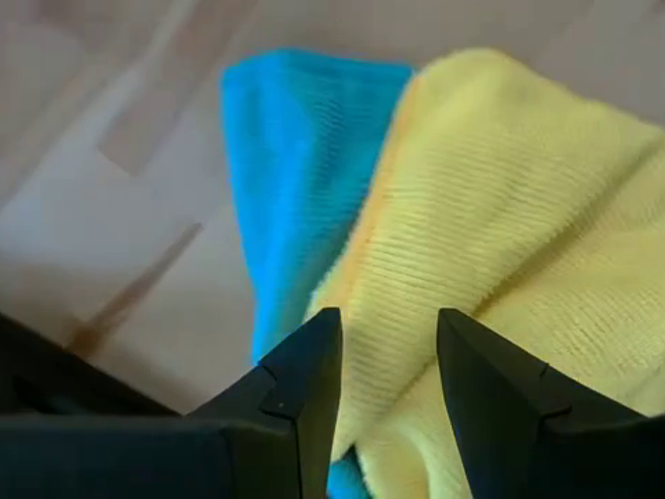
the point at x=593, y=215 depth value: 120 mm
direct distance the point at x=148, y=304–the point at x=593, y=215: 161 mm
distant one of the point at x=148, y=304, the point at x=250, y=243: the point at x=148, y=304
